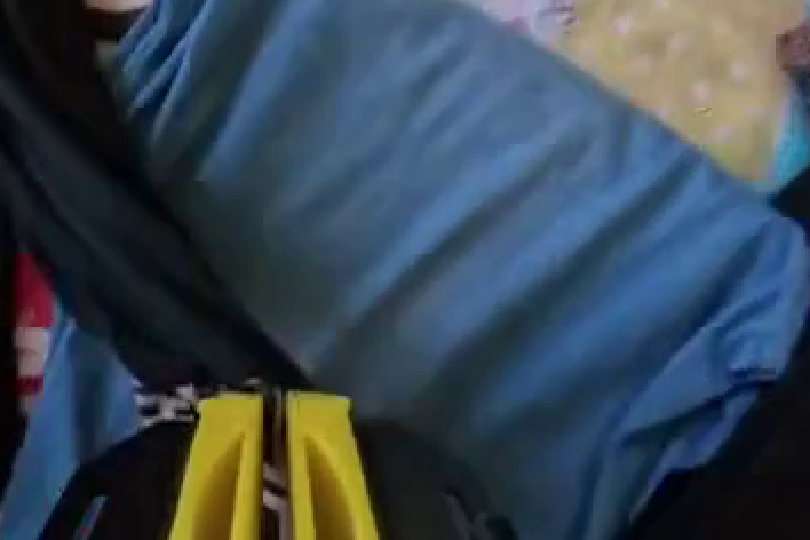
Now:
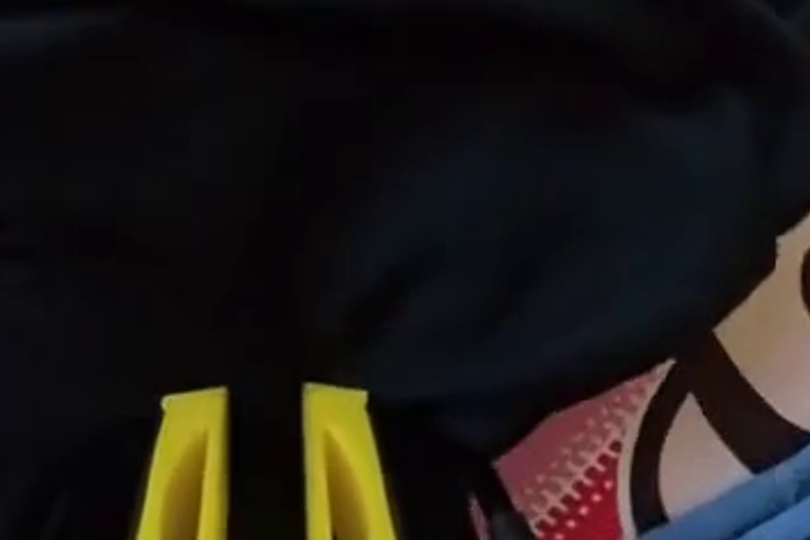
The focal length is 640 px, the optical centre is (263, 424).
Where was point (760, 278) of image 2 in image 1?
out of view
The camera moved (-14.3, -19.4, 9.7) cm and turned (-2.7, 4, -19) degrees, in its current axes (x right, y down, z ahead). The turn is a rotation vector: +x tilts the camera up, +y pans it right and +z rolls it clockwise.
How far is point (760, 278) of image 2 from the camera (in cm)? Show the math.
In image 1: out of view, so can't triangulate
Depth by eye ≈ 12.1 cm
